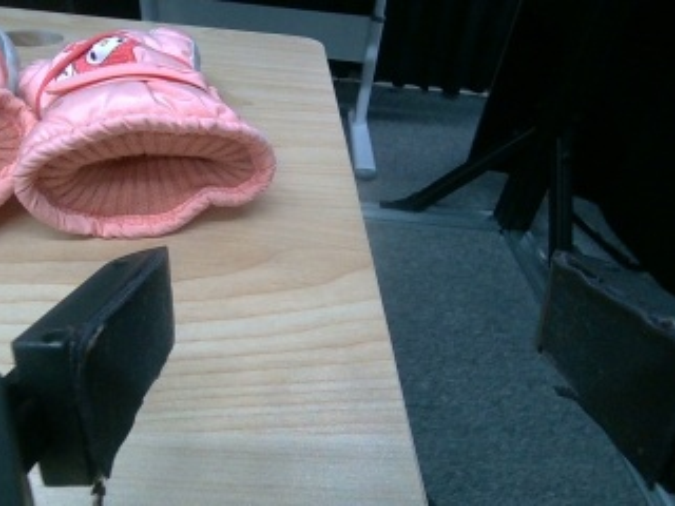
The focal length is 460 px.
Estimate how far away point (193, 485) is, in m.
0.120
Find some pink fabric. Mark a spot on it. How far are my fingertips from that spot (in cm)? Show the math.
Where the fingertips would meet: at (345, 279), depth ≈ 11.2 cm
Pink fabric: at (144, 152), depth ≈ 17.5 cm
Forward = object depth - fingertip depth = 17.5 - 11.2 = 6.3 cm
Right of the fingertips ≈ -7.2 cm
Down from the fingertips ≈ -4.5 cm
Distance = √(forward² + right² + down²) = √(6.3² + (-7.2)² + (-4.5)²) = 10.6 cm
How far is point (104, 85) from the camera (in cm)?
17.8
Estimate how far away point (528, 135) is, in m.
1.142
